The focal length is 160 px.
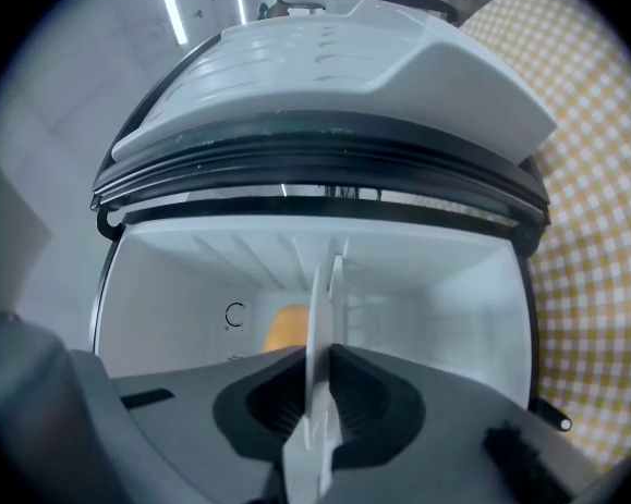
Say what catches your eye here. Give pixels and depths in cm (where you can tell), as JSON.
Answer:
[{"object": "orange food", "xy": [288, 328], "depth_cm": 13.9}, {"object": "plate", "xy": [325, 309]}]

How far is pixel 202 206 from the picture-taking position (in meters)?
0.115

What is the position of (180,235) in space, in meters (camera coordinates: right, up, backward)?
(-0.122, 0.016, -0.126)

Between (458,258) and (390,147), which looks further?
(458,258)

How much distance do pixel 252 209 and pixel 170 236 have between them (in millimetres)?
93

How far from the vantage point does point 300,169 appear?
0.273 feet

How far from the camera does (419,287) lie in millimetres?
233

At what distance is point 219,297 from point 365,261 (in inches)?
10.62

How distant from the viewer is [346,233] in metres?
0.115

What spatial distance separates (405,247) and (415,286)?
0.144 meters

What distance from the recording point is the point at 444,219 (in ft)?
0.351

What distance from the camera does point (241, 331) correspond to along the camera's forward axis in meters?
0.279

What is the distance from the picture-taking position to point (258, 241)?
13.1 cm

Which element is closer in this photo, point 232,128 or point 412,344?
point 232,128

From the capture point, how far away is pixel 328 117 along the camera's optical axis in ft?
0.233

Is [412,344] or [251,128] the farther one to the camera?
[412,344]

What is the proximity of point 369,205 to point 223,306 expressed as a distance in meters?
0.310

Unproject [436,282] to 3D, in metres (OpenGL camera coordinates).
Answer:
(0.175, -0.043, -0.202)
